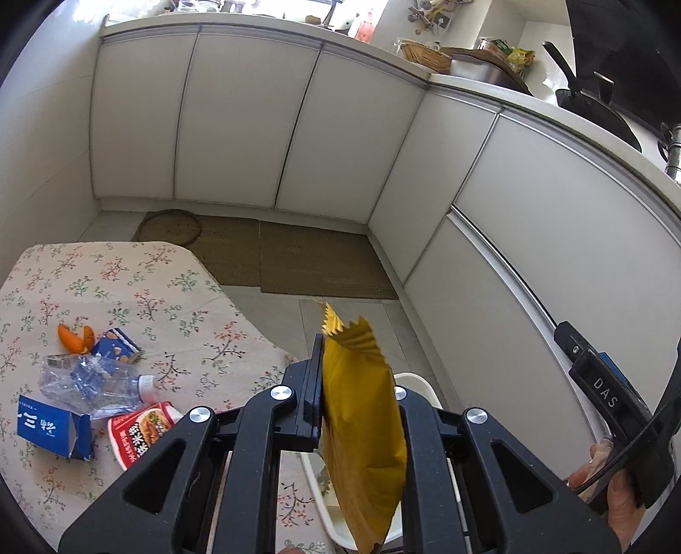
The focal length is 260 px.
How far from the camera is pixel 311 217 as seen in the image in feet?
3.436

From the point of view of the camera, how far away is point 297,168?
0.867 m

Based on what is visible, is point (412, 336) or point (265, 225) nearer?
point (412, 336)

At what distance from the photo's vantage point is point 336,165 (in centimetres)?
89.3

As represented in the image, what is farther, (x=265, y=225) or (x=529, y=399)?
(x=265, y=225)

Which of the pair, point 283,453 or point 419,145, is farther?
point 419,145

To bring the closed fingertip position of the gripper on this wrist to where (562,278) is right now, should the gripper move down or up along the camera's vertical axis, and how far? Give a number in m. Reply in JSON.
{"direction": "up", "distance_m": 0.035}

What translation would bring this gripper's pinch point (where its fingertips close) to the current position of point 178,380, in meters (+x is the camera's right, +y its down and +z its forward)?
(-0.196, 0.089, 0.128)

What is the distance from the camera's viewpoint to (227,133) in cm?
70.7

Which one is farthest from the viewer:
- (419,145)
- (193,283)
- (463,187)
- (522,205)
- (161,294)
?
(419,145)

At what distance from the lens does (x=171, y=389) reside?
246mm

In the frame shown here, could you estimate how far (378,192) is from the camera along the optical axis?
101.1 cm

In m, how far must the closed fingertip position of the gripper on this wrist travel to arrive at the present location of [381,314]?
0.737

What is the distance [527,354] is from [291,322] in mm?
591

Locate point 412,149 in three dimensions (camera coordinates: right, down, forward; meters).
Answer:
(0.255, -0.454, 0.823)

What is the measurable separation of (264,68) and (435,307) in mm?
882

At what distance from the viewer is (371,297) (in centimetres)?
89.8

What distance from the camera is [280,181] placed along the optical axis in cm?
88.8

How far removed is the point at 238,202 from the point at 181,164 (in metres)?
0.269

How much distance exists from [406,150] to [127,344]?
0.968m

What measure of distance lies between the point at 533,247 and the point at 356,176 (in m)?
0.692

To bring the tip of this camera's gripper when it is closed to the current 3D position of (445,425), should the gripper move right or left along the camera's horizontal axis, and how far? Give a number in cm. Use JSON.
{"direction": "right", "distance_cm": 3.3}

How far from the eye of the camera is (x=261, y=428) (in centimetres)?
6.0

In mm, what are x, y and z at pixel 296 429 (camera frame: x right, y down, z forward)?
(-12, 43, 66)

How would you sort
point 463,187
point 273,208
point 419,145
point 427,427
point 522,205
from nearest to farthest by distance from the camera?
point 427,427, point 522,205, point 463,187, point 419,145, point 273,208

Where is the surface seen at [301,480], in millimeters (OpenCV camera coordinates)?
(-42, 219, 223)

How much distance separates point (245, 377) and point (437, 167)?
2.427 feet
